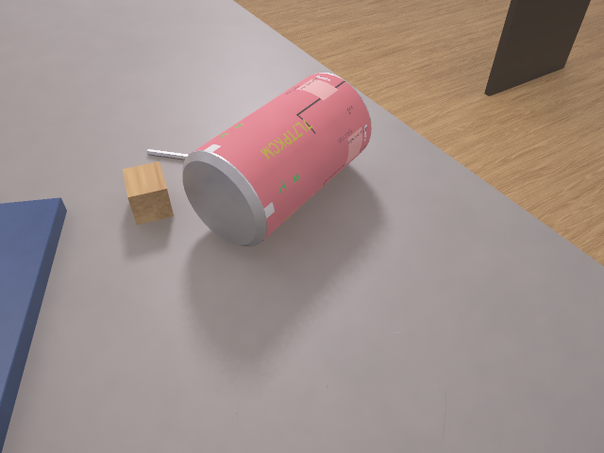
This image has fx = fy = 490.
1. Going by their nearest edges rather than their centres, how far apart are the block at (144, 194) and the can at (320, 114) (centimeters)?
1.4 centimetres
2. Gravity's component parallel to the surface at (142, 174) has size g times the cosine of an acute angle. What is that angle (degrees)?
90°
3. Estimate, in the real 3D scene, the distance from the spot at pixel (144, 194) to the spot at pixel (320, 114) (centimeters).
12.1 centimetres
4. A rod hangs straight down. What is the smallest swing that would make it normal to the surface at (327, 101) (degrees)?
24°
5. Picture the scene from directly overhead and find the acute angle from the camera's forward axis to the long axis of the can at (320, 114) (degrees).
37°
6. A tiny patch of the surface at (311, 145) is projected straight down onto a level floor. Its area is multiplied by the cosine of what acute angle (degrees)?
52°
